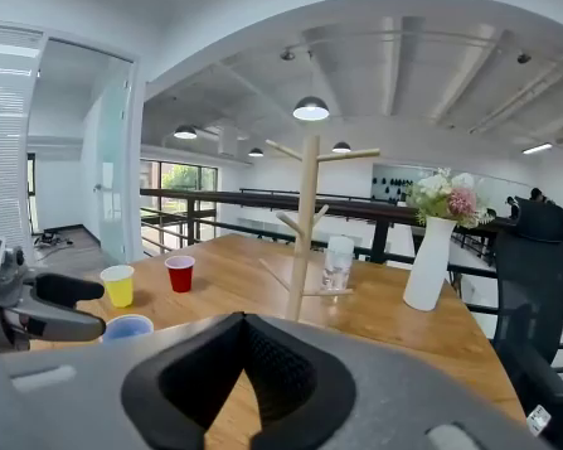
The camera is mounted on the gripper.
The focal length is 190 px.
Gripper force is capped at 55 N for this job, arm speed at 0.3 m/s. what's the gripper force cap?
The gripper force cap is 55 N.

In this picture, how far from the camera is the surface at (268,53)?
Around 258 cm.

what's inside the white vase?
Pink and white flowers

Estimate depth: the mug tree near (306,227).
Roughly 25 cm from the viewpoint.

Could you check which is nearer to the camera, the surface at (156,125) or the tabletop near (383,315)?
The tabletop near (383,315), it seems.

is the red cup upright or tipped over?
Upright

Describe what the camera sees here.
A gripper faces a wooden table with a wooden mug tree, yellow, red and blue cups, a clear glass and a white vase of flowers, in a bright loft-style office with hanging lamps.

